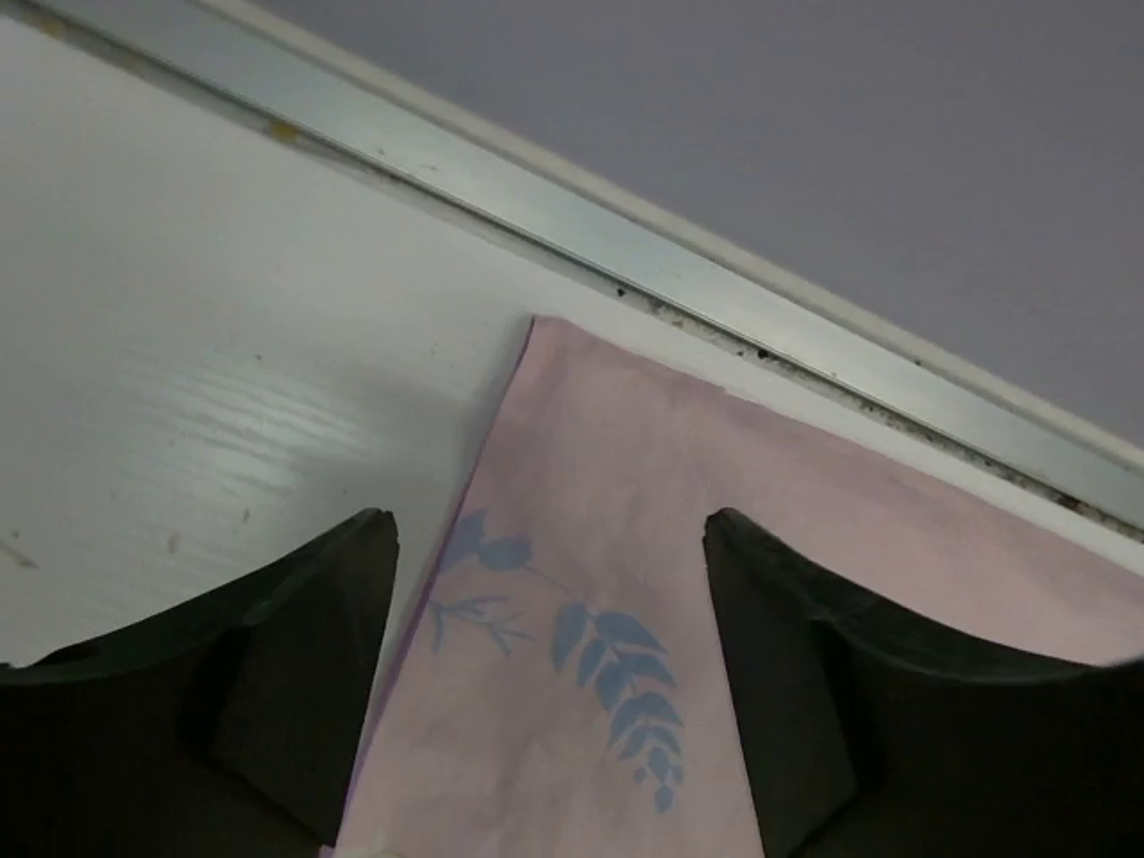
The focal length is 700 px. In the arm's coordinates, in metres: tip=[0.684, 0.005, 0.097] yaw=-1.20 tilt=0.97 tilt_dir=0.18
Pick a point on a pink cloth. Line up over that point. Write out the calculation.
Pink cloth: at (565, 635)
Spot straight below the gripper: (501, 504)
Gap right in the image ~ 0.020 m
Gap up in the image ~ -0.041 m
Image right, in the arm's axes = (cos(yaw), sin(yaw)) = (cos(-1.20), sin(-1.20)) = (0.362, -0.932)
Image up, in the arm's axes = (-sin(yaw), cos(yaw)) = (0.932, 0.362)
Move = gap right * image right + gap up * image up = 0.020 * (0.362, -0.932) + (-0.041) * (0.932, 0.362) = (-0.031, -0.033) m
Target = tip + move = (0.684, 0.005) + (-0.031, -0.033) = (0.653, -0.028) m
Distance to move = sqrt((-0.031)**2 + (-0.033)**2) = 0.045 m
Lined up already (within 0.02 m)? 0.045 >= 0.02, so no
